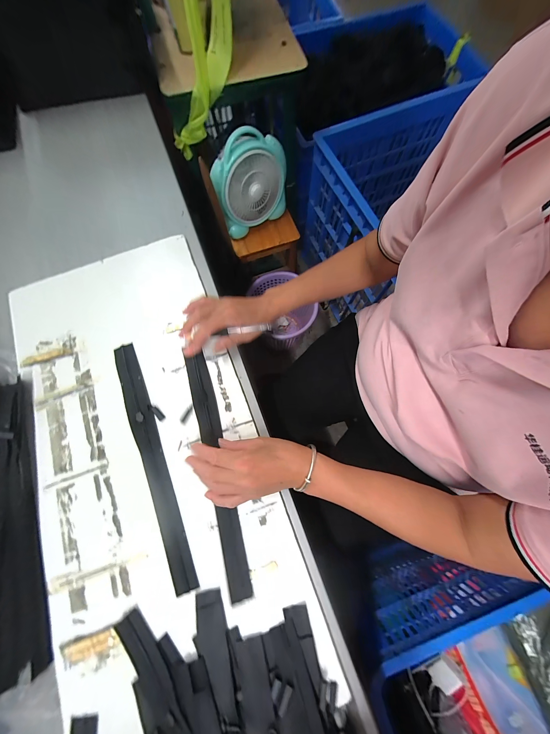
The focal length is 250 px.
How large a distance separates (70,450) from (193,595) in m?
0.26

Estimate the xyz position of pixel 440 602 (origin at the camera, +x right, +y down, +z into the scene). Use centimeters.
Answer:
(33.3, 47.4, 49.7)

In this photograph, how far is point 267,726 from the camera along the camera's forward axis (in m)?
0.26

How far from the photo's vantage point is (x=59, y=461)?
350 mm

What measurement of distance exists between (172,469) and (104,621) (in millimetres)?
185

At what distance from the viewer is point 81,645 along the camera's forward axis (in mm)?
295

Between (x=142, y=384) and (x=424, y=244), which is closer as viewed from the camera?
(x=424, y=244)

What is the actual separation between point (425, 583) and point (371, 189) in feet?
4.20

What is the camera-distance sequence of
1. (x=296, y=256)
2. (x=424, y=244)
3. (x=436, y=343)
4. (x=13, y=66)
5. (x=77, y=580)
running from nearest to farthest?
(x=424, y=244), (x=436, y=343), (x=77, y=580), (x=13, y=66), (x=296, y=256)

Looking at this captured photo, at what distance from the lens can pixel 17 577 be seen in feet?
1.05

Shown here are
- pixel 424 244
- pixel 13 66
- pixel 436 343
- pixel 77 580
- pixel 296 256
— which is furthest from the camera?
pixel 296 256

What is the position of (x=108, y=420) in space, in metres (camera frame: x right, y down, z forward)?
(-0.246, 0.080, 0.365)

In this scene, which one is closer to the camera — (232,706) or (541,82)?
(541,82)

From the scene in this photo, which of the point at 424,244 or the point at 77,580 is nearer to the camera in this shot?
the point at 424,244

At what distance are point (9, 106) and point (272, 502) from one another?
3.075ft

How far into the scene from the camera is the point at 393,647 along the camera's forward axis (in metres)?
0.43

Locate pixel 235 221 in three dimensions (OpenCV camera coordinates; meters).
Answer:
(-0.120, -0.447, 0.755)

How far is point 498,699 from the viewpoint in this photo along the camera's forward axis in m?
0.51

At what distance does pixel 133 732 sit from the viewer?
0.902 ft

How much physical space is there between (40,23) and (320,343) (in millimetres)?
749

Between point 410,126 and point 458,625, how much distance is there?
4.304ft

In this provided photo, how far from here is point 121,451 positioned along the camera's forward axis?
35.2 cm

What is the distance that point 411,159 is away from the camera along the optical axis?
3.107 feet
